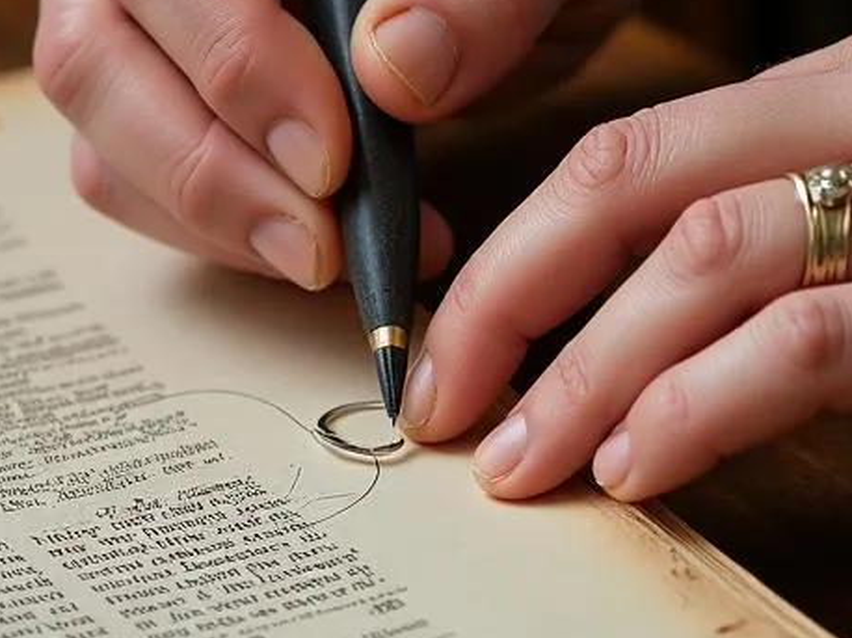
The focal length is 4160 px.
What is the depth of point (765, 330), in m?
0.632
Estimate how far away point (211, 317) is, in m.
0.696
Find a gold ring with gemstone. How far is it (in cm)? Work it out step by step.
Location: (826, 220)
Edges: (823, 281), (830, 166)
Apparent size = √((830 − 823)² + (281 − 166)²) = 115 px
True size ≈ 1.8 cm
Distance from the camera = focal length × true size ÷ apparent size = 4160 × 1.8 ÷ 115 = 65.1 cm
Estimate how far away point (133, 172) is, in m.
0.699
